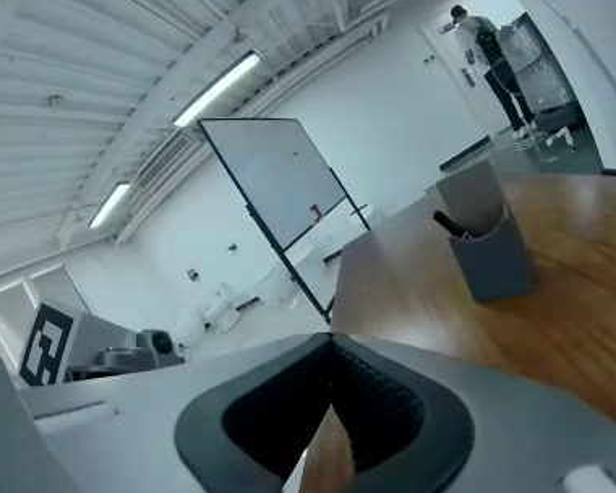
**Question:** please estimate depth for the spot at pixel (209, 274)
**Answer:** Approximately 444.5 cm

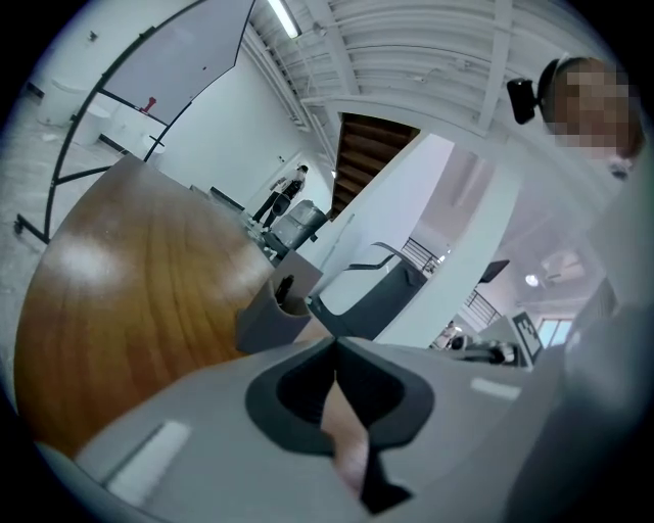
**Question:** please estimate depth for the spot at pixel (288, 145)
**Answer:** Approximately 283.7 cm

